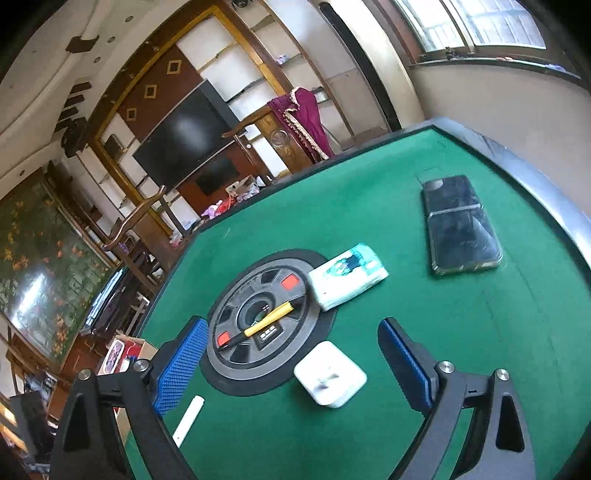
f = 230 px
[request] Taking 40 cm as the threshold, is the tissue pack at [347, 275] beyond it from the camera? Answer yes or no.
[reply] No.
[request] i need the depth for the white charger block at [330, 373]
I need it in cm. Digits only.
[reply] 16.6
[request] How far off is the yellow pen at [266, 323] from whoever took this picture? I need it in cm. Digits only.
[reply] 27.7
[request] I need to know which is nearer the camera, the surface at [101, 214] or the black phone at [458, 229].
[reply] black phone at [458, 229]
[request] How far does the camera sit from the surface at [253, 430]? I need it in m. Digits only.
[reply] 0.179
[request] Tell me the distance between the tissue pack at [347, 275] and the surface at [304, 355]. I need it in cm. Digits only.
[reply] 9.7
